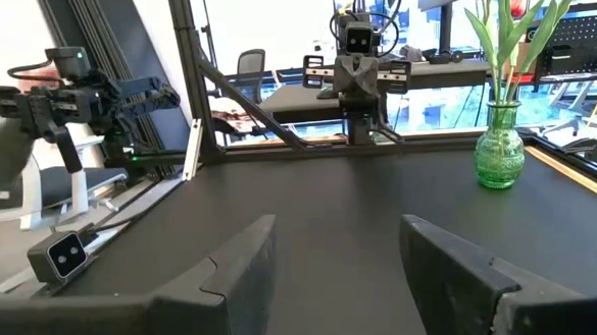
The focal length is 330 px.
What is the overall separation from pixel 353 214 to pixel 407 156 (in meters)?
0.289

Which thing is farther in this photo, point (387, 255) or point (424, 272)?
point (387, 255)

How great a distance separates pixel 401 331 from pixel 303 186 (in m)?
0.360

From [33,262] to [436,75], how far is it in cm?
107.9

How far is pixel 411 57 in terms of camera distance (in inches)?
46.97

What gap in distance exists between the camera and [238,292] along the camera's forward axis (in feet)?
0.214

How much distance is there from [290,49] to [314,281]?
121.87 inches

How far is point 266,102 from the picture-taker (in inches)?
48.89

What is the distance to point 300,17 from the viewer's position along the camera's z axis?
3.081 metres

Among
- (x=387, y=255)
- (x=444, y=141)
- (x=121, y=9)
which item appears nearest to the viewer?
(x=387, y=255)

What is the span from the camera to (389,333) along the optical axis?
0.953ft

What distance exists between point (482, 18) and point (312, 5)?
110.23 inches

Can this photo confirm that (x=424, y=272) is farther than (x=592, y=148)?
No

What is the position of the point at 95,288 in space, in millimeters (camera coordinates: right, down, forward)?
(-240, 144, 400)

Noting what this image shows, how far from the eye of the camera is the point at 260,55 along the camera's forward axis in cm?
292.8

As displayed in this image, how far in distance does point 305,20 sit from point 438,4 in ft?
6.920

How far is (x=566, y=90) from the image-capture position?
3029mm

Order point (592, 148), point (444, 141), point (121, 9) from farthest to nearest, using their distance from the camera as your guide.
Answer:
point (121, 9) → point (444, 141) → point (592, 148)

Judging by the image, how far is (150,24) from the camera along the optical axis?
130.91 inches

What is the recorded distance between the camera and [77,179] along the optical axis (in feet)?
5.743

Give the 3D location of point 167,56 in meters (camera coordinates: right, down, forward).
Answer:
(-1.309, -1.118, 3.418)

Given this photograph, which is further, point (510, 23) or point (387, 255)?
point (510, 23)

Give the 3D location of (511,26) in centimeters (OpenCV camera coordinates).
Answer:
(29.9, -19.8, 45.1)
